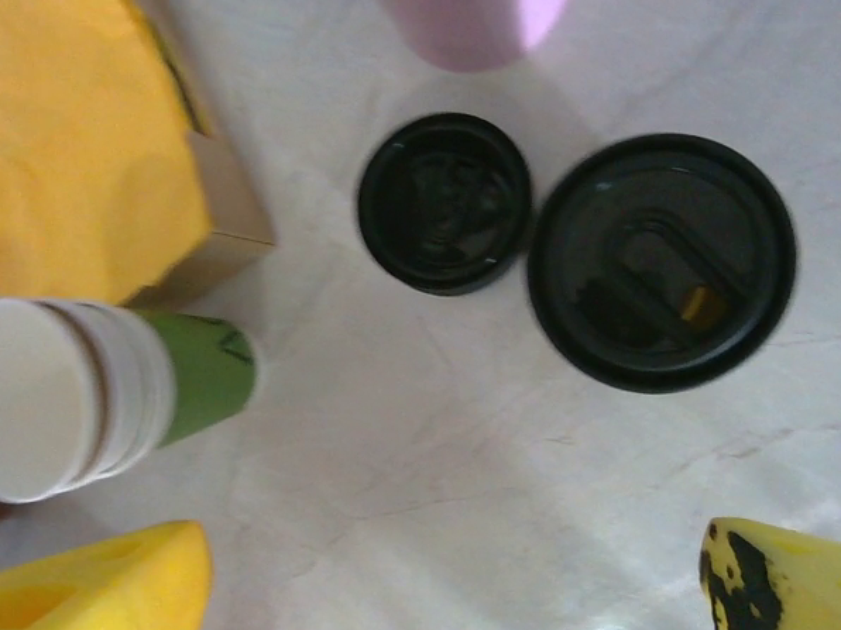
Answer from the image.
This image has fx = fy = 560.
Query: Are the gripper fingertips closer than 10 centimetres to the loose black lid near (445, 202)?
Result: No
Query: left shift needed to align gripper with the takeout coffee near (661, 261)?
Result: No
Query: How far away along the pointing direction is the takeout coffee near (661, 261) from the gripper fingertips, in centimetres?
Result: Approximately 11 centimetres
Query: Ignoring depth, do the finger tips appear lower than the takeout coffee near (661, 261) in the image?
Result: Yes
